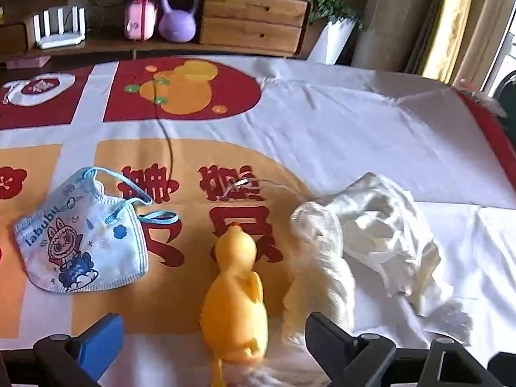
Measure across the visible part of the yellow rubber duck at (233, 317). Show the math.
True span ~ 4.1 cm
Opposite edges: (199, 321), (267, 315)
Span in the image = sqrt((267 - 199)**2 + (321 - 315)**2) = 68 px
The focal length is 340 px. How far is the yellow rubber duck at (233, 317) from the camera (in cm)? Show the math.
Distance = focal length * true span / span in the image = 340 * 4.1 / 68 = 20.5 cm
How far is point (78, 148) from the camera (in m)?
0.333
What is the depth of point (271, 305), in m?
0.238
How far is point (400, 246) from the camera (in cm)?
25.0
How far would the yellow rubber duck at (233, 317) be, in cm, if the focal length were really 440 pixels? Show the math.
Distance = focal length * true span / span in the image = 440 * 4.1 / 68 = 26.5 cm
